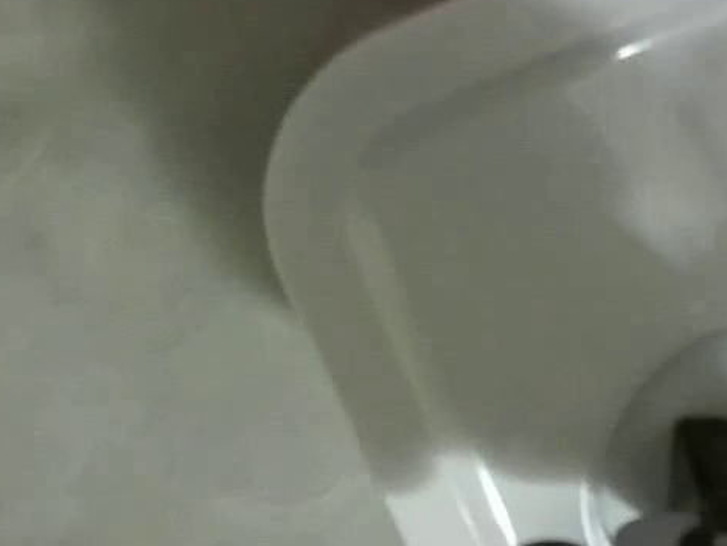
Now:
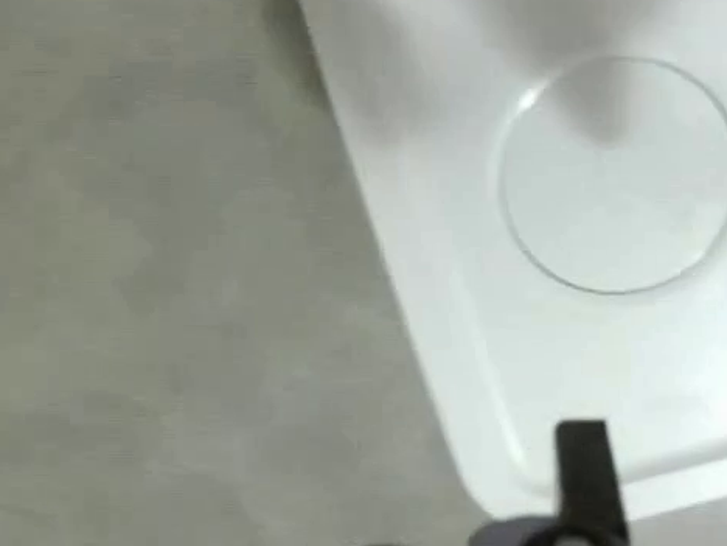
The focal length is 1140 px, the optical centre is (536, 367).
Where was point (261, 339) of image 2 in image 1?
out of view
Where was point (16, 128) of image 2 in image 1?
out of view
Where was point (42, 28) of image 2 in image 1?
out of view
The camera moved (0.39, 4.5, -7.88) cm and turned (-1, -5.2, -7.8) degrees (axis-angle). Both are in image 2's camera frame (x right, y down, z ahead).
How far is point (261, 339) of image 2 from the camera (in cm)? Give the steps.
Same point in image 1: out of view, so can't triangulate
Depth by eye ≈ 43.1 cm
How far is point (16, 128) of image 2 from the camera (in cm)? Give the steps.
Same point in image 1: out of view, so can't triangulate
Depth by eye ≈ 40.0 cm
